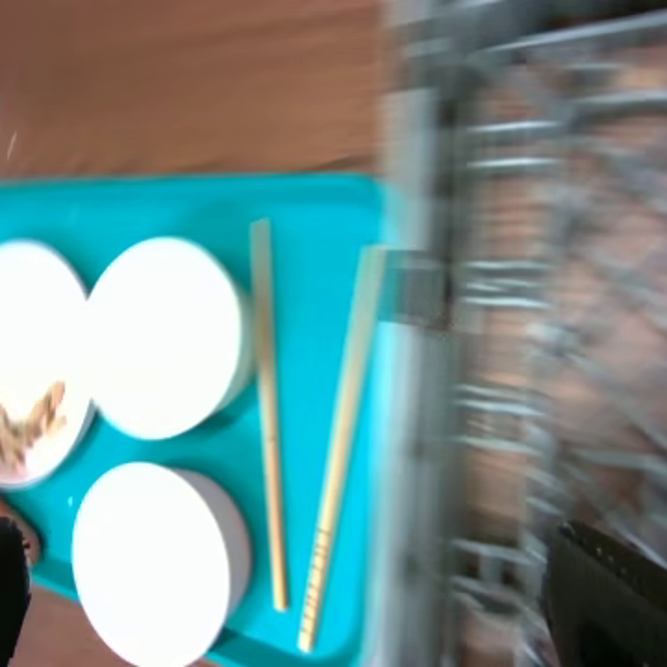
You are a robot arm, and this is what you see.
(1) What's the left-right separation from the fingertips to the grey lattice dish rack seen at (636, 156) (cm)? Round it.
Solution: About 17 cm right, I think.
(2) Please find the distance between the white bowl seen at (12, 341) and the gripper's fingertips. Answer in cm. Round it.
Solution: 45 cm.
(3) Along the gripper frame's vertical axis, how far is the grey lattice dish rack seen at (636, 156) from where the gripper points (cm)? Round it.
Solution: About 3 cm up.
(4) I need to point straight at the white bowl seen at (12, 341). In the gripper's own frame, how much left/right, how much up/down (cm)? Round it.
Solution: Move the gripper 22 cm left and 14 cm down.
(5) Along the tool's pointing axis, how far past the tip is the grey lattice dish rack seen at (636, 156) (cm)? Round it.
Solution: Something like 22 cm.
